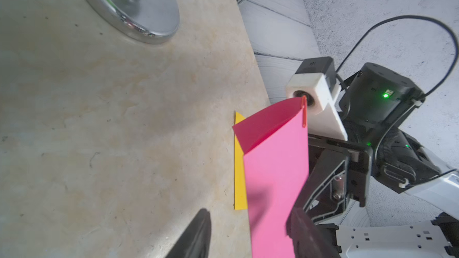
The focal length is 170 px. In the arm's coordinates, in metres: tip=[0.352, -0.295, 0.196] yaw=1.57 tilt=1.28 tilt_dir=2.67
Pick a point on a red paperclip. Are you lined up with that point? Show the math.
Red paperclip: pixel (304, 114)
Where the gripper would land, going straight down: (103, 220)
Error right in the image ≈ 0.013 m
Error up in the image ≈ 0.054 m
Image right, in the arm's axes = (cos(yaw), sin(yaw)) = (cos(1.57), sin(1.57)) = (0.001, 1.000)
Image up, in the arm's axes = (-sin(yaw), cos(yaw)) = (-1.000, 0.001)
Move = error right × image right + error up × image up = 0.013 × (0.001, 1.000) + 0.054 × (-1.000, 0.001) = (-0.054, 0.013) m
New position = tip + move = (0.352, -0.295) + (-0.054, 0.013) = (0.298, -0.282) m
Distance to move = √((-0.054)² + 0.013²) = 0.056 m
Lined up (within 0.02 m)? 0.056 ≥ 0.02, so no
